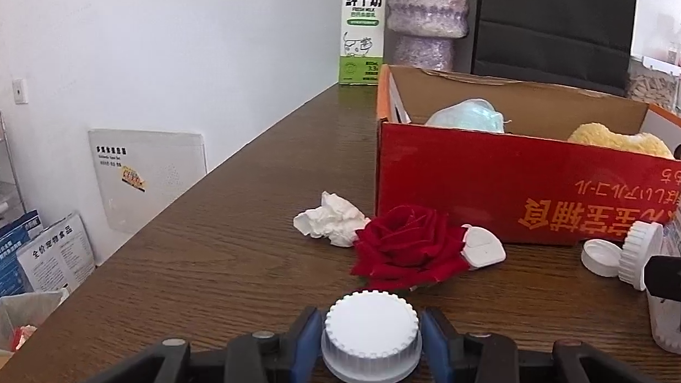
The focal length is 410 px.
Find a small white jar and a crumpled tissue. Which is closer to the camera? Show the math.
Small white jar: pixel (636, 253), depth ≈ 19.8 cm
Crumpled tissue: pixel (329, 225), depth ≈ 23.5 cm
Comparison: 19.8 < 23.5
Closer to the camera: small white jar
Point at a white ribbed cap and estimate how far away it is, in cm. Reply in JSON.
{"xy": [372, 334], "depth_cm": 14.3}
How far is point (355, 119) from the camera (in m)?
0.48
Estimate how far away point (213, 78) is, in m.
0.82
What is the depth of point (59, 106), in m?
0.94
